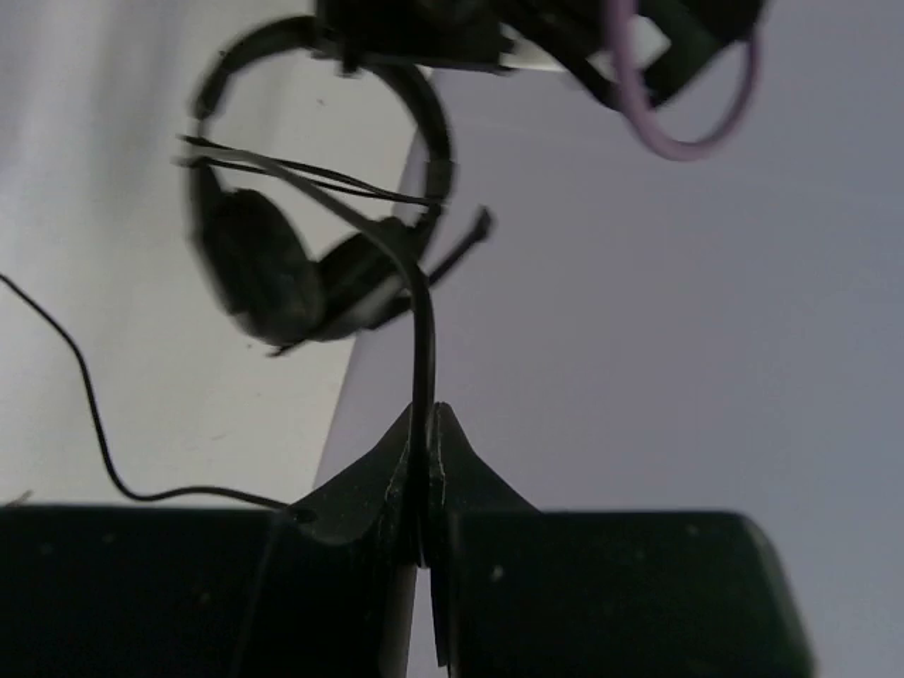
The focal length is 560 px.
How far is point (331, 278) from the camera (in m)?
0.336
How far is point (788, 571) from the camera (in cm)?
63.2
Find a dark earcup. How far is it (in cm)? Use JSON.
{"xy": [262, 267], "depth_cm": 30.6}
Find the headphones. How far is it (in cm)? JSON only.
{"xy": [290, 300], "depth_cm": 31.9}
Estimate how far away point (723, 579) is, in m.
0.031
